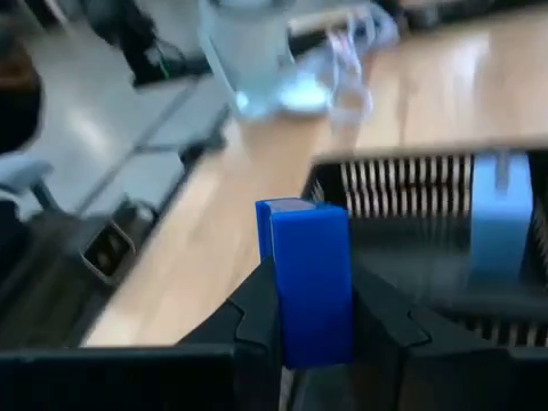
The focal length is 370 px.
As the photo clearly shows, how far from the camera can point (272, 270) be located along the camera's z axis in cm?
9.2

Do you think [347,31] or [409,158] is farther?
[347,31]

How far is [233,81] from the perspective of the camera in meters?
0.459

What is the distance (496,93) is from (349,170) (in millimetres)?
197

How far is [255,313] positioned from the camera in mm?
69

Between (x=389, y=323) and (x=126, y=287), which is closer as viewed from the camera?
(x=389, y=323)

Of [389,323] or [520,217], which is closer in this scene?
[389,323]

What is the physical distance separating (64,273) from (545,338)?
0.376 metres

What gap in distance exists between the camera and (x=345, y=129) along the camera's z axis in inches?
15.33

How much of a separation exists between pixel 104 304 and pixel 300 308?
27.9 cm

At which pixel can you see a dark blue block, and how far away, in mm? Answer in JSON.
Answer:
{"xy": [303, 284], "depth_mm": 79}

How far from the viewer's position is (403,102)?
1.289ft

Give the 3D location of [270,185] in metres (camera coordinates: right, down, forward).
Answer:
(-0.004, -0.019, 0.358)

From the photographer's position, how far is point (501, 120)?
32.3cm

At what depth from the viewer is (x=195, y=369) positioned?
0.035 metres

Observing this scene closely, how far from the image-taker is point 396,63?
46.2 cm

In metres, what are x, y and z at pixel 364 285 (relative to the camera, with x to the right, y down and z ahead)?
(0.020, 0.018, 0.083)

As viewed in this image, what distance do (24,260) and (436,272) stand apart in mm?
408
